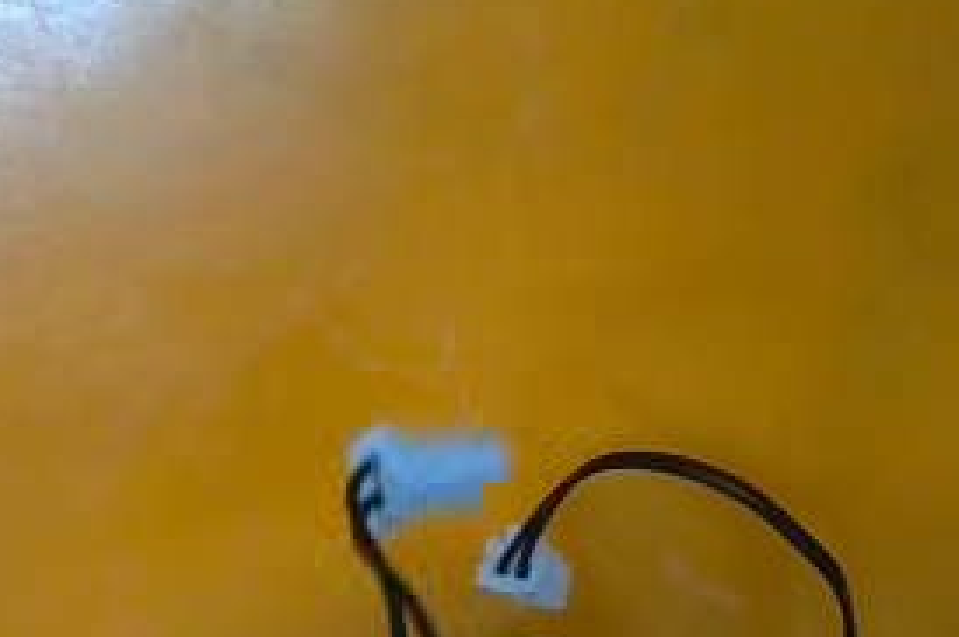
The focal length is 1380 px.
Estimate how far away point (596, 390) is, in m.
0.126
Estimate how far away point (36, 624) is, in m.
0.132
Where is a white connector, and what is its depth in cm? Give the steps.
Pixel: (414, 474)
Opposite edges: (379, 477), (505, 477)
Size in pixels = 505 − 379 = 126 px
Physical size ≈ 1.2 cm
Depth = focal length × physical size ÷ size in pixels = 1380 × 1.2 ÷ 126 = 13.1 cm
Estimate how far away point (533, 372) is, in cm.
12.6
